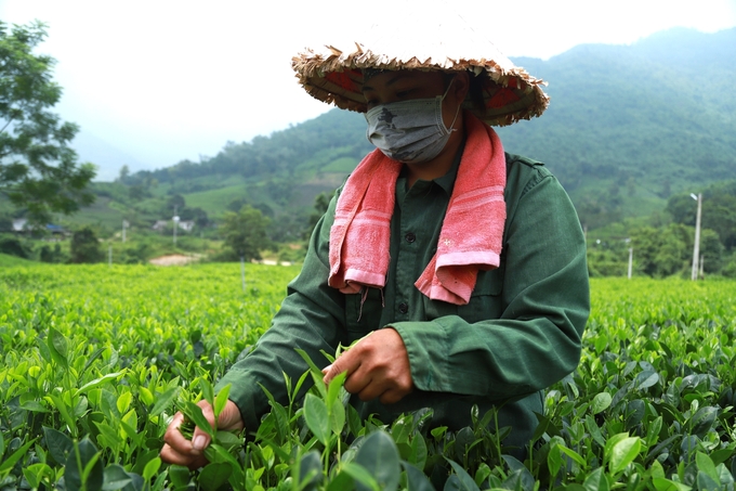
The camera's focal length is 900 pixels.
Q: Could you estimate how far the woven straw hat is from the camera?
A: 1.38 m
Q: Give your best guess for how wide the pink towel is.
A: 0.30 m
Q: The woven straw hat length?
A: 0.40 m
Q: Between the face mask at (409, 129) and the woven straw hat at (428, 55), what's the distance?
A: 0.16 m
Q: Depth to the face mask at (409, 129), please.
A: 1.50 m
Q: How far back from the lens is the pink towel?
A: 1.38 m
